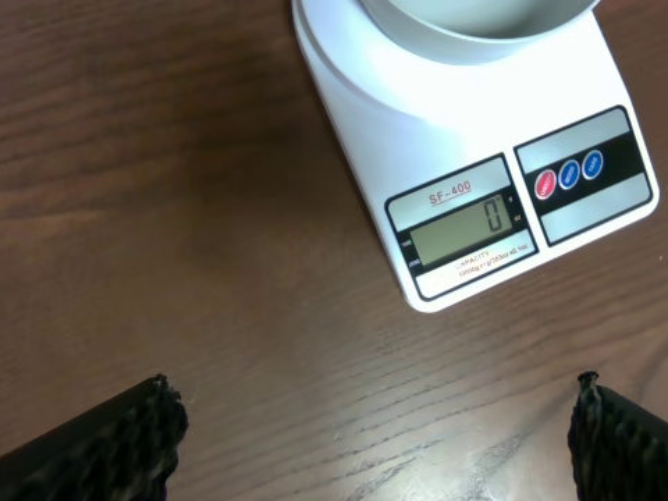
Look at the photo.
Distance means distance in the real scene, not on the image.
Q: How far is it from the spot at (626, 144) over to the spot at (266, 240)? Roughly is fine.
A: Roughly 20 centimetres.
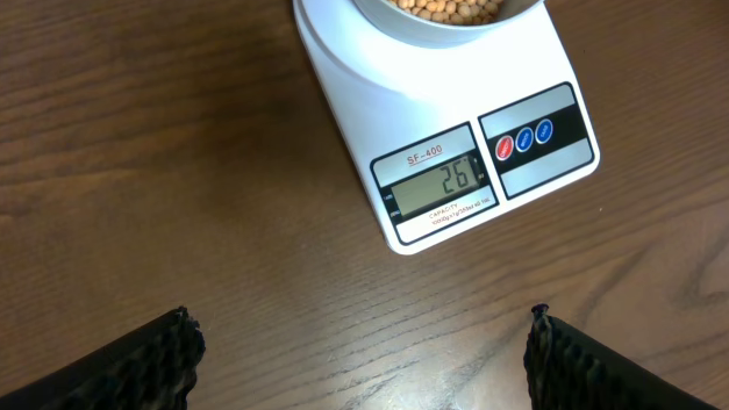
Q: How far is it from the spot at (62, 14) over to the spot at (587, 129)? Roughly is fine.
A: Roughly 34 centimetres.
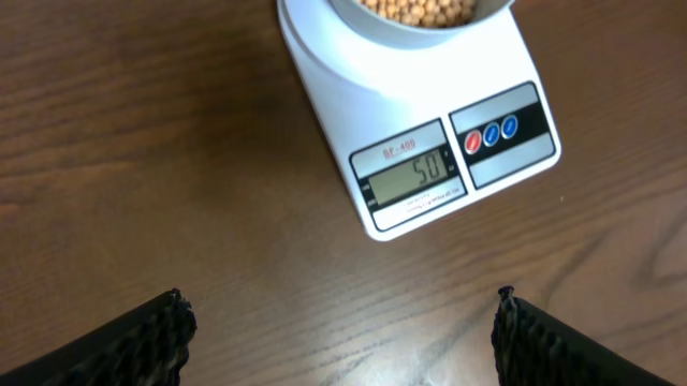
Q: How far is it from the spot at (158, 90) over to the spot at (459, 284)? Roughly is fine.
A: Roughly 25 centimetres.
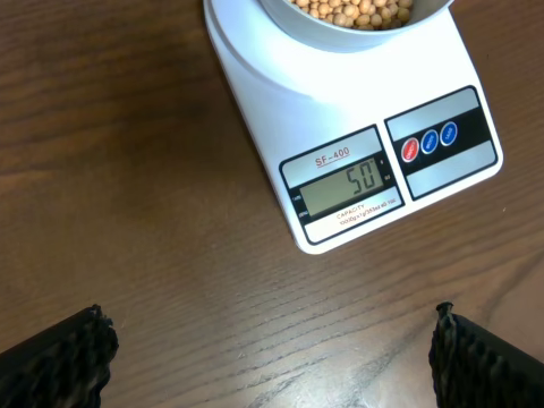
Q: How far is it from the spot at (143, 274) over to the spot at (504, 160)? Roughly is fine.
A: Roughly 26 centimetres.
